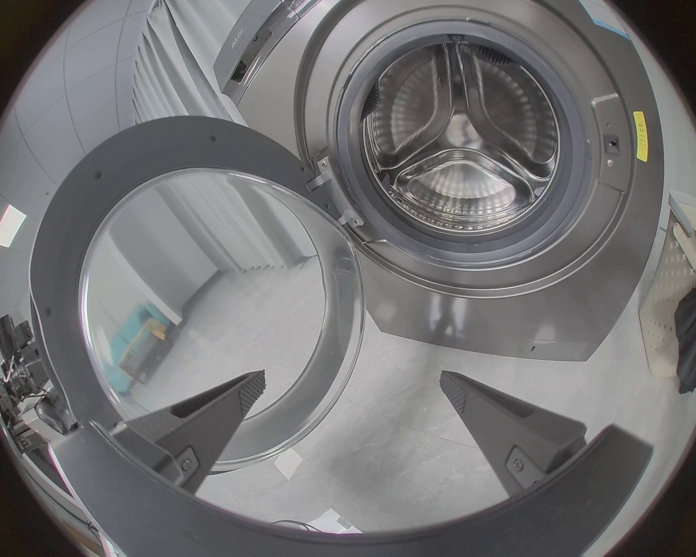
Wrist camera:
Identify whichever of the spot at pixel (409, 231) and the spot at pixel (277, 298) lies farther from the camera.
The spot at pixel (277, 298).
hey which is further back, the spot at pixel (333, 111) or the spot at pixel (504, 382)
The spot at pixel (504, 382) is deeper.
How far back from the lens is the spot at pixel (485, 271)? [centimeters] Roughly is fine.
Maybe 22 centimeters.
Depth of the spot at pixel (415, 428) from the viewer? [centimeters] Roughly is fine.
I'd say 35 centimeters.
Estimate the camera's range to the spot at pixel (437, 393). [centimeters] Roughly is fine.
The depth is 40 centimeters.
How far does the spot at pixel (277, 298) sit from the spot at pixel (415, 428)? [centimeters] Roughly is fine.
I'd say 111 centimeters.
